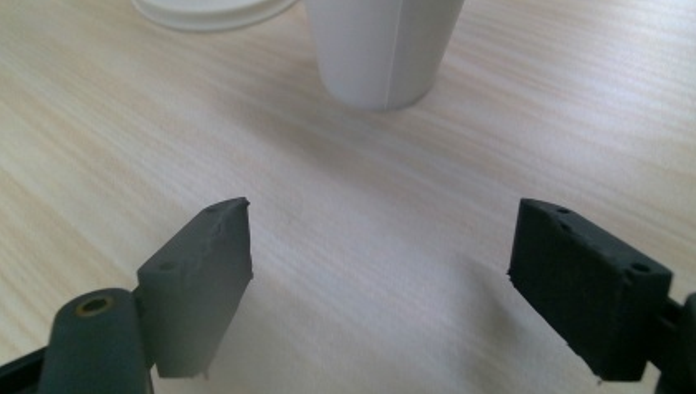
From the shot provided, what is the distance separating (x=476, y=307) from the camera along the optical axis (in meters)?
0.11

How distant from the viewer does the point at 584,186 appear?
5.19 inches

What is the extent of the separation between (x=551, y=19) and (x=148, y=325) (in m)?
0.22

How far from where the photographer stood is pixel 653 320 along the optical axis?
6.3cm

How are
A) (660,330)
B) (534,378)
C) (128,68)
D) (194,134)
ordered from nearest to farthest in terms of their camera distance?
1. (660,330)
2. (534,378)
3. (194,134)
4. (128,68)

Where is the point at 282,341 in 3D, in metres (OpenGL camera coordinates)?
(-0.019, -0.042, -0.105)

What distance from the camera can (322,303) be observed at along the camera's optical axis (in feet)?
0.36

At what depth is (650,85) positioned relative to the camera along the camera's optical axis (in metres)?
0.16

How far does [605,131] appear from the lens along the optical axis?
146mm

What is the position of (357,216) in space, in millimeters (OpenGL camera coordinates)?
(3, -7, -127)

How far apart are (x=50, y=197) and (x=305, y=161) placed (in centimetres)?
9.4

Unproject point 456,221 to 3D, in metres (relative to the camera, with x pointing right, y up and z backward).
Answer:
(0.038, -0.008, -0.125)

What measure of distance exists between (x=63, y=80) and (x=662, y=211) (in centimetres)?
25.4

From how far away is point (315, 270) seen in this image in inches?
4.58

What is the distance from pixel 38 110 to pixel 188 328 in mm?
155

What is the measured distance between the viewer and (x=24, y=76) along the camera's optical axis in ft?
0.55

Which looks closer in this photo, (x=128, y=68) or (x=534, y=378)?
(x=534, y=378)

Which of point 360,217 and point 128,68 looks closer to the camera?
point 360,217

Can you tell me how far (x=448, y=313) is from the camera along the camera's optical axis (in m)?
0.11

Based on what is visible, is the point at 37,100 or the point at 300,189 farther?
the point at 37,100

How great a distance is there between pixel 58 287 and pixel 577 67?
0.22 metres

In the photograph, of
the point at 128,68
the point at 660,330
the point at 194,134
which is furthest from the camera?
the point at 128,68

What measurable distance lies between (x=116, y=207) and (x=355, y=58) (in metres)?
0.10
